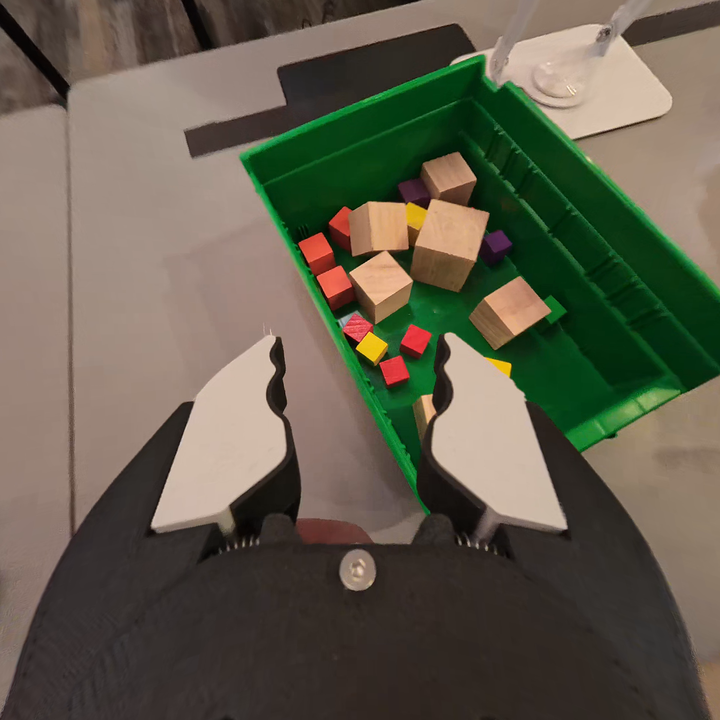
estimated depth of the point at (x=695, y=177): 32.2 cm.
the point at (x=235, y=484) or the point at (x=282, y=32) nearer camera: The point at (x=235, y=484).
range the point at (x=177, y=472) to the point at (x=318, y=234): 26.1 cm.
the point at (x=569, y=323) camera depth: 26.9 cm.
